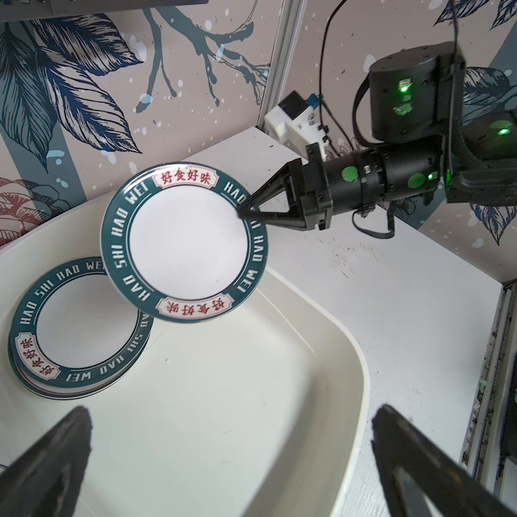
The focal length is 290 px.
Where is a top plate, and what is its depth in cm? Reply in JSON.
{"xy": [185, 257], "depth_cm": 32.3}
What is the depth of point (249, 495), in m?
0.34
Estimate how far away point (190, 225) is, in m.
0.34
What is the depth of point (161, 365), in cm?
40.8
